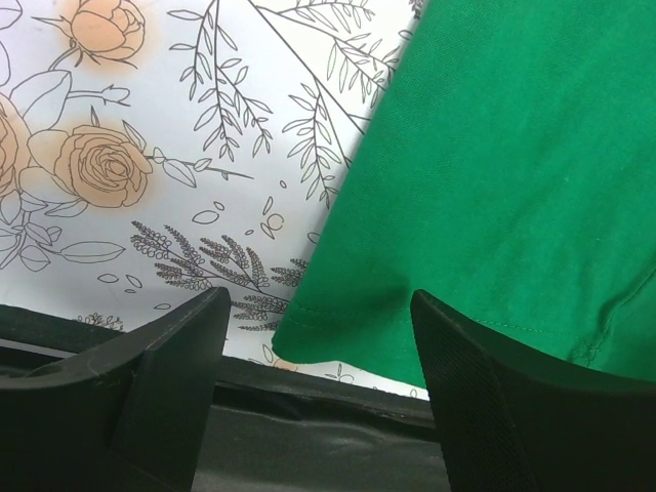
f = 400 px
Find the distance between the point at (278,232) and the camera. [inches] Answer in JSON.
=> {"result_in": 5.6}
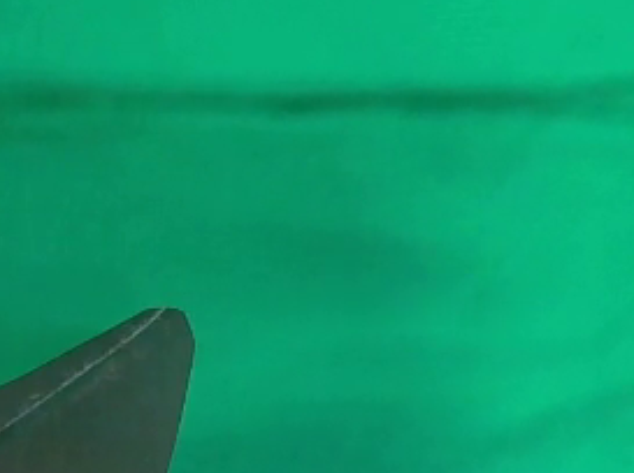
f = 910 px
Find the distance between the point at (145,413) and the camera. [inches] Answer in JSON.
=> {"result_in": 5.3}
